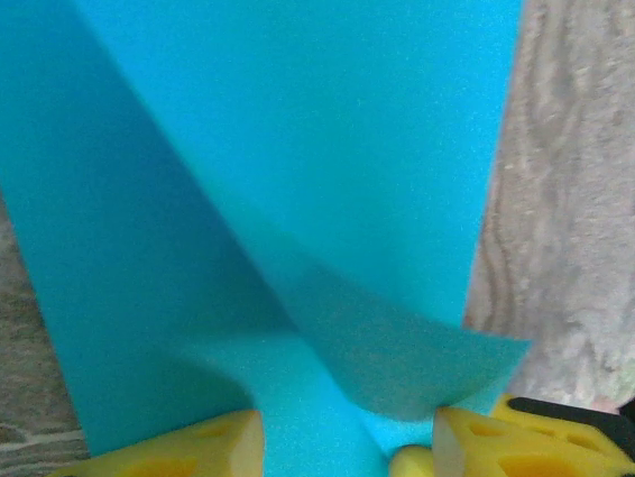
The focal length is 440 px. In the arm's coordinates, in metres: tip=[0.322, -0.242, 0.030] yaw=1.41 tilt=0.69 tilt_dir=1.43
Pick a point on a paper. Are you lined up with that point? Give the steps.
Paper: pixel (290, 156)
Spot straight below the gripper: (311, 401)
Error right in the picture ≈ -0.002 m
Error up in the picture ≈ 0.056 m
Picture right, in the arm's axes = (cos(yaw), sin(yaw)) = (cos(1.41), sin(1.41)) = (0.160, 0.987)
Picture up, in the arm's axes = (-sin(yaw), cos(yaw)) = (-0.987, 0.160)
Move = error right × picture right + error up × picture up = -0.002 × (0.160, 0.987) + 0.056 × (-0.987, 0.160) = (-0.056, 0.007) m
Target = tip + move = (0.322, -0.242) + (-0.056, 0.007) = (0.266, -0.235) m
Length of the move = √((-0.056)² + 0.007²) = 0.056 m
Lined up (within 0.02 m)? 0.056 ≥ 0.02, so no
